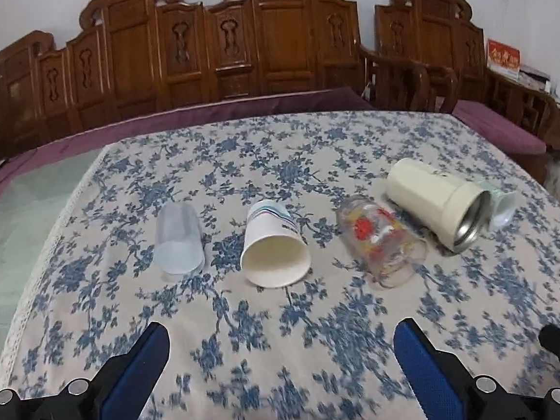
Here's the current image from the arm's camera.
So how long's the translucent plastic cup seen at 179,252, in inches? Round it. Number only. 3
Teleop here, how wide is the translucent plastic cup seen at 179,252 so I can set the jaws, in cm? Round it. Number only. 5
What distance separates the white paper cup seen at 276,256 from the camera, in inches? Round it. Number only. 12
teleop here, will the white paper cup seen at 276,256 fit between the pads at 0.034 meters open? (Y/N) N
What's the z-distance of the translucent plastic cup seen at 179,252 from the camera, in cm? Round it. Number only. 32
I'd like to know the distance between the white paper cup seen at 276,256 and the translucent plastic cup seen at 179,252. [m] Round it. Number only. 0.11
